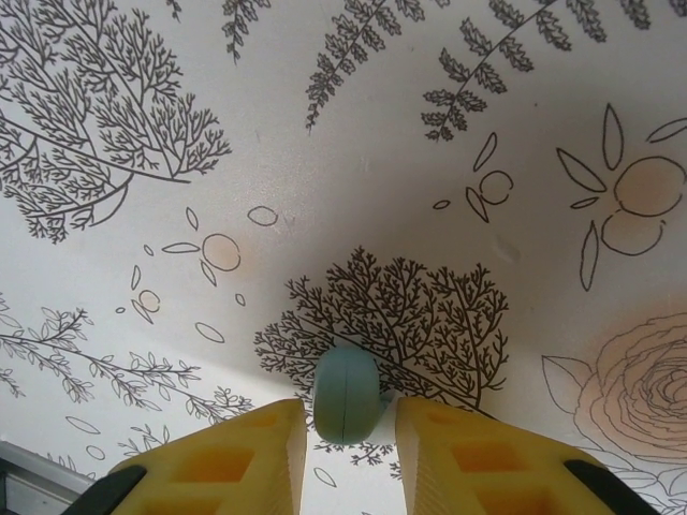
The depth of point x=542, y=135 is 0.070 m.
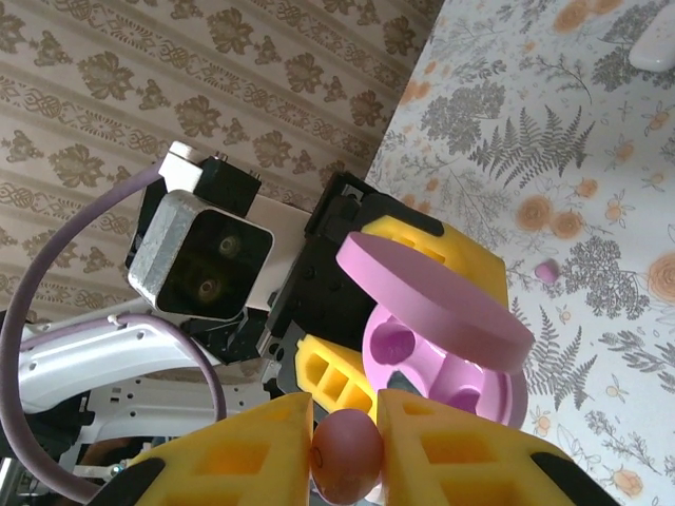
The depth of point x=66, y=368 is 0.322 m.
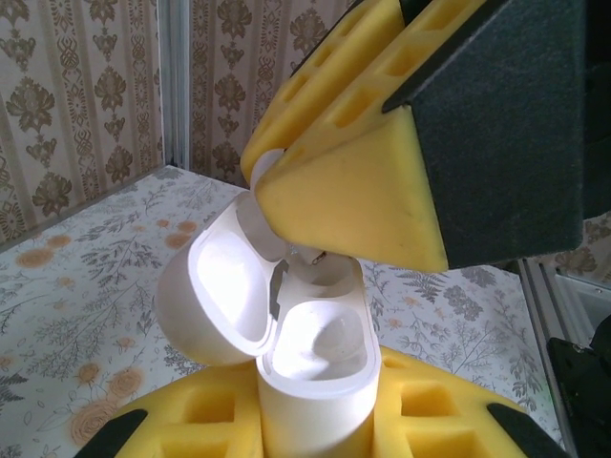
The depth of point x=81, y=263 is 0.488 m.
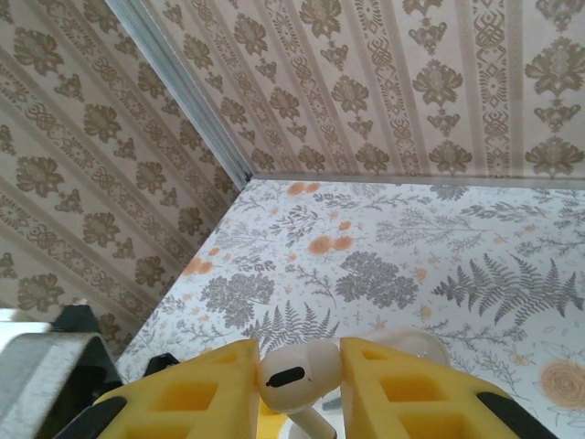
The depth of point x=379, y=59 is 0.524 m.
